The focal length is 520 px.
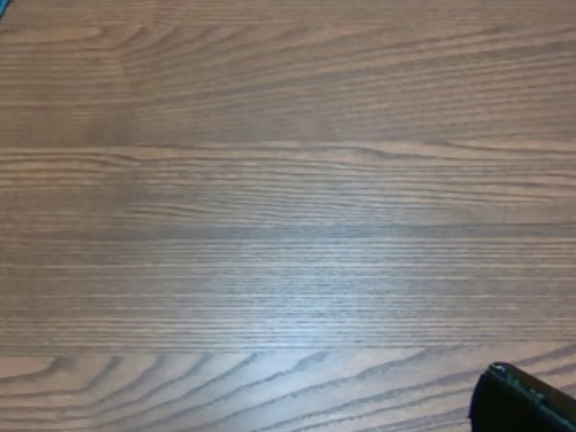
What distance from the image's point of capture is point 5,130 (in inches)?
15.50

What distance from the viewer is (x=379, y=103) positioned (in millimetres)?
446

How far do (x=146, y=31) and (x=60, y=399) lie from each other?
308mm

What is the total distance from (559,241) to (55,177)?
15.30 inches

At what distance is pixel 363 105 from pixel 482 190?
0.381 feet

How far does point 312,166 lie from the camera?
1.366 feet

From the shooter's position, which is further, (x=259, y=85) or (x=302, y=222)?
(x=259, y=85)

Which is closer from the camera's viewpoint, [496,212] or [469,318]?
[469,318]

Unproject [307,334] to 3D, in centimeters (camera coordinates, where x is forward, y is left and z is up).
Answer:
(36.8, -1.2, -8.2)

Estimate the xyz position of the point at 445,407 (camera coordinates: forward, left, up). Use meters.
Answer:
(0.362, -0.103, -0.126)

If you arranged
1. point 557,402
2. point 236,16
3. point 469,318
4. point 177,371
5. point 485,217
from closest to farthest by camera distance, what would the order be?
point 557,402, point 177,371, point 469,318, point 485,217, point 236,16

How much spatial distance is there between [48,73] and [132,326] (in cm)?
22.9

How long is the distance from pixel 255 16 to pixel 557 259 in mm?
318

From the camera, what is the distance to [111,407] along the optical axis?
334mm

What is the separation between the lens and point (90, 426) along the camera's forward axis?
0.33m

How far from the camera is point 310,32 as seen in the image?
466 millimetres

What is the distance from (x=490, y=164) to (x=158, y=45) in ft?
0.97

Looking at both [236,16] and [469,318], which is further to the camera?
[236,16]

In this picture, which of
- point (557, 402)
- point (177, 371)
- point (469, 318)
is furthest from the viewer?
point (469, 318)

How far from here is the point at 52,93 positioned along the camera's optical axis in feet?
1.35

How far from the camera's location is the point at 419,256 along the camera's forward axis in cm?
40.0

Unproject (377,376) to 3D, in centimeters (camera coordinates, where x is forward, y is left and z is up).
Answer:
(36.4, -5.9, -10.8)

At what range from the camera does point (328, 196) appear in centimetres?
40.8
